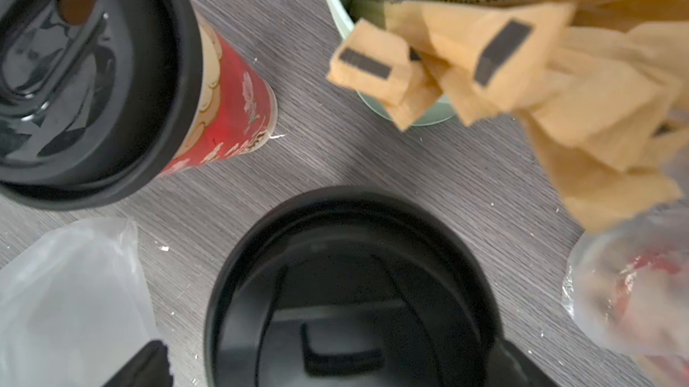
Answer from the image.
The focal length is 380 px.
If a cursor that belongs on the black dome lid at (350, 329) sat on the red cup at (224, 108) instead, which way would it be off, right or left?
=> Left.
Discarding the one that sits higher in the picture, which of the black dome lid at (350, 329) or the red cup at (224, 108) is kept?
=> The black dome lid.
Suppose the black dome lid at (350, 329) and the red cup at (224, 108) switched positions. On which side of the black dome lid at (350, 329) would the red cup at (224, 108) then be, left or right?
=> Right.
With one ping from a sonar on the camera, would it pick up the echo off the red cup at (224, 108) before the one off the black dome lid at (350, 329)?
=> No.
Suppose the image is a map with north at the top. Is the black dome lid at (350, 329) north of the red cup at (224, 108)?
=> No.
